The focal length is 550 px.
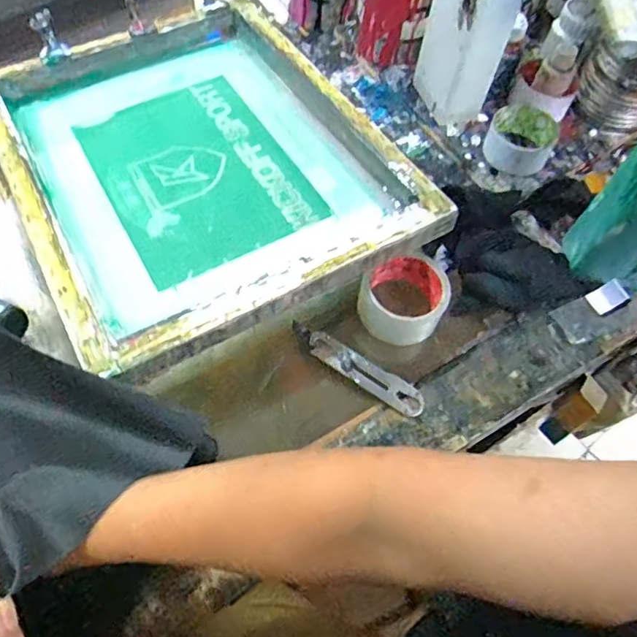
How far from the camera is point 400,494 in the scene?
1.046 ft

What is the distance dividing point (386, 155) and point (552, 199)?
0.772ft

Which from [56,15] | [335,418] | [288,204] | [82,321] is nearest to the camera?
[82,321]

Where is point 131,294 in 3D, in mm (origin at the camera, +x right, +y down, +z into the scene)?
(-195, -26, 566)

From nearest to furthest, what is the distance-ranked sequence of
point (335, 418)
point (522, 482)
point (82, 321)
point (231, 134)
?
1. point (522, 482)
2. point (82, 321)
3. point (335, 418)
4. point (231, 134)

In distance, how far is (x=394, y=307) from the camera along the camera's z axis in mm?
608

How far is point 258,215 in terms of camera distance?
2.040 ft

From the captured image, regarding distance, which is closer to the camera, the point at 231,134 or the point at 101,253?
the point at 101,253

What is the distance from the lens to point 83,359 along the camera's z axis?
480mm

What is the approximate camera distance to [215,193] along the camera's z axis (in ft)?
2.09

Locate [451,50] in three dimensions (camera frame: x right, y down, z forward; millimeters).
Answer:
(161, -327, 651)

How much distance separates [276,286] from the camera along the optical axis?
52.0 cm

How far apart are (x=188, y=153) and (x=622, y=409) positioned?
2.022ft

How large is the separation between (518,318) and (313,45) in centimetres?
52.8

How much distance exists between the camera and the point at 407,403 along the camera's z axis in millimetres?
563

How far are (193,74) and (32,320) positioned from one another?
1.348ft

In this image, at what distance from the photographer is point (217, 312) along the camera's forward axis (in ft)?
1.66

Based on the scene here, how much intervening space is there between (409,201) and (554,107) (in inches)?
11.73

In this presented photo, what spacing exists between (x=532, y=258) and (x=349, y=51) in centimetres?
42.1

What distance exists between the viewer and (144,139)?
687 millimetres

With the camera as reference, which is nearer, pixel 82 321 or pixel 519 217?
pixel 82 321

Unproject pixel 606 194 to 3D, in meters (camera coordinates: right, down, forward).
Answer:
(0.299, -0.129, 0.567)

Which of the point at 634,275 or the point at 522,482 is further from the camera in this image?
the point at 634,275
